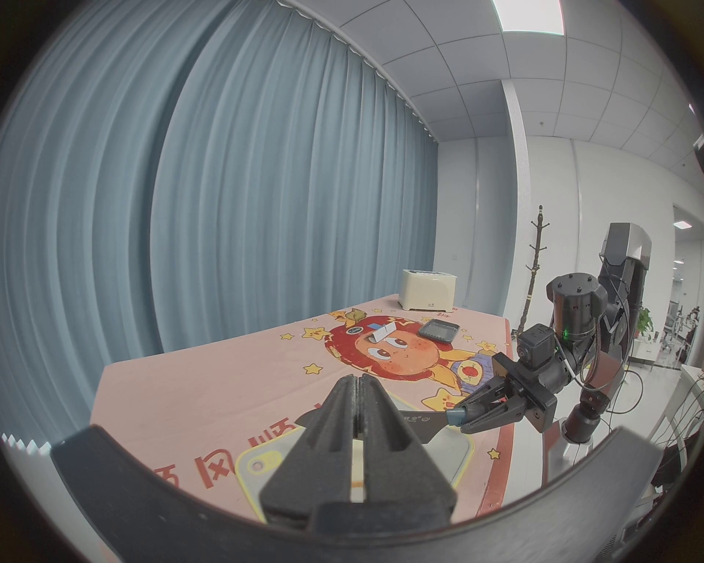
What depth would a depth sensor at the camera report for the spot at (382, 134)? Round it. 60 inches.
What's the depth of the spot at (444, 360) in this frame? Round it. 16 inches.
Please estimate how far the spot at (455, 233) lies from the spot at (417, 364). Round it. 110 inches.
Can you tell how far the spot at (300, 340) is from the camera? Round it. 19 inches.
Report the depth value at the spot at (417, 364). Round it. 16 inches.
Depth to the spot at (522, 260), please. Round it. 69 inches.
